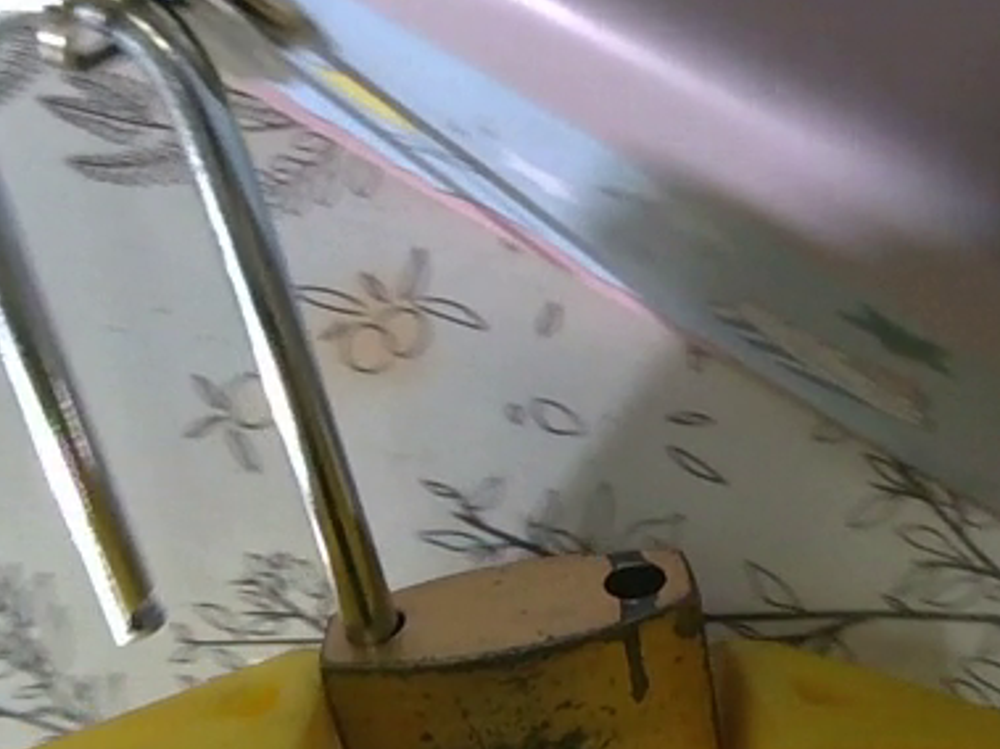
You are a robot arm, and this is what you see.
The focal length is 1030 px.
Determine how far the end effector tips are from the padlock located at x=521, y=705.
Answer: 1.4 centimetres
